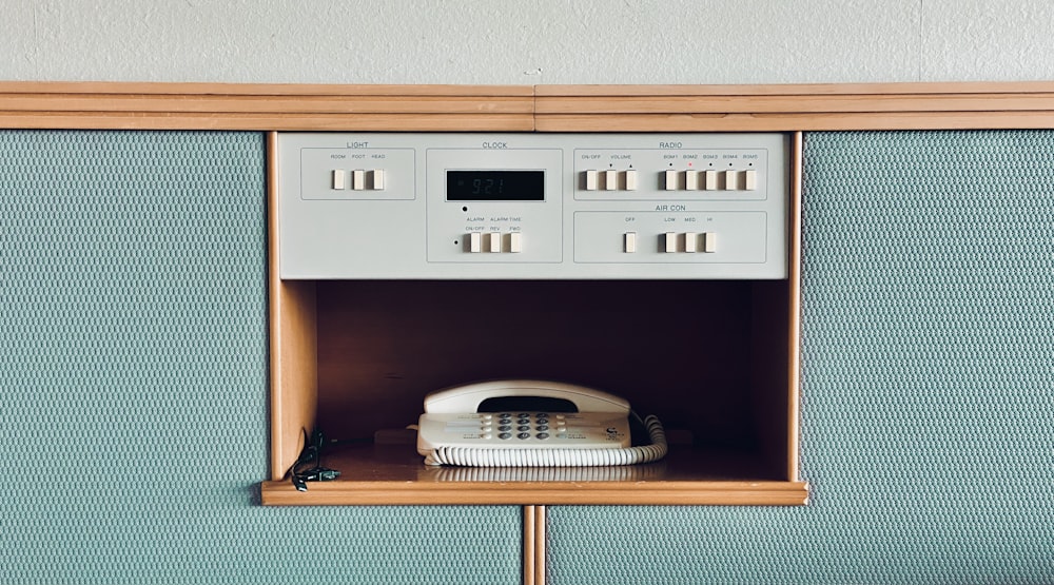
Operator: How far does the digital clock display lie from the point of view of this shot?
Robot: approximately 102.3 centimetres
Operator: How far does the white telephone lie from the point of view of this shot?
Robot: approximately 112.7 centimetres
Operator: How far does the white control panel located at column 534, row 205 lie from the point of view of this shot?
Robot: approximately 102.5 centimetres
Operator: How far does the wooden shelf located at column 537, row 482 lie from the point of view of this shot?
Robot: approximately 101.3 centimetres
Operator: How far does the row of switches located at column 675, row 179 lie from the point of view of this shot?
Robot: approximately 101.5 centimetres
Operator: How far does pixel column 837, row 375 lie from the point of view of this shot?
Robot: approximately 101.4 centimetres
Operator: Can you see whether pixel column 1034, row 288 or pixel column 325, row 385 is farther from the camera?
Robot: pixel column 325, row 385
